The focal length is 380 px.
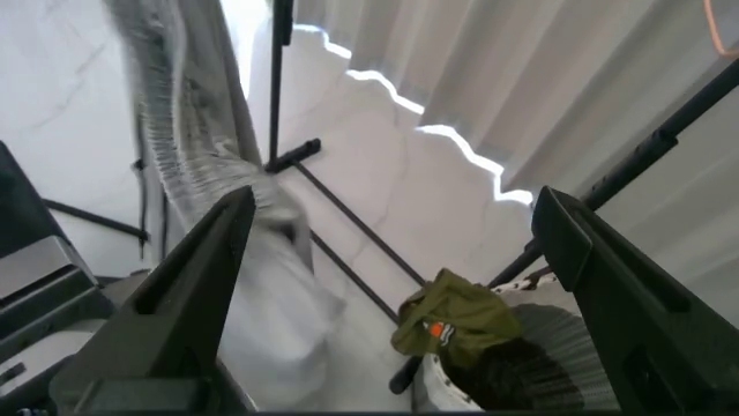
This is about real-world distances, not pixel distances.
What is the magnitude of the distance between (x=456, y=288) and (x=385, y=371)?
0.48 m

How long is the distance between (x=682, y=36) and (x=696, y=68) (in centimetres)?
8.3

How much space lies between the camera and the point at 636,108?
3.261ft

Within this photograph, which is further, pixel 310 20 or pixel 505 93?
pixel 310 20

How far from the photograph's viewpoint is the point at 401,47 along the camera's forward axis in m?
1.47

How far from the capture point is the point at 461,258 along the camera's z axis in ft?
3.89

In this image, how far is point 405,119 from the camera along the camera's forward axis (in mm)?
1519

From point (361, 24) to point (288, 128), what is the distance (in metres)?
0.53

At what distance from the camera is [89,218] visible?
38.89 inches

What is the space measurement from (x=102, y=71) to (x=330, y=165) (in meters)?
0.85

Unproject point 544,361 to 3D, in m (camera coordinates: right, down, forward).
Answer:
(0.422, 0.364, 0.874)

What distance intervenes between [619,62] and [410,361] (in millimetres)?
952

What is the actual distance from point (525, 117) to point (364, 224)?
2.161 ft

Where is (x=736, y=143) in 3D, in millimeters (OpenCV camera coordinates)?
(908, -155, 903)

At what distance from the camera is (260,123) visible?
133.5cm

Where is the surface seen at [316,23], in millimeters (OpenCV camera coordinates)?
(-229, -852, 1728)

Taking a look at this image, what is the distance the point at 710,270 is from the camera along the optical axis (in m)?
1.06

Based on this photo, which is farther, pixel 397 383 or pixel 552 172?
pixel 552 172

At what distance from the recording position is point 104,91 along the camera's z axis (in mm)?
1228

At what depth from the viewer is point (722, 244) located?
102.1 centimetres

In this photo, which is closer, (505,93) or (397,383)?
(397,383)

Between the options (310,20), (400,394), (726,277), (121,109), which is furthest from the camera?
(310,20)

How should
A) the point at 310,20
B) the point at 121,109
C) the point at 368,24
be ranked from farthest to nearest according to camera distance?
1. the point at 310,20
2. the point at 368,24
3. the point at 121,109
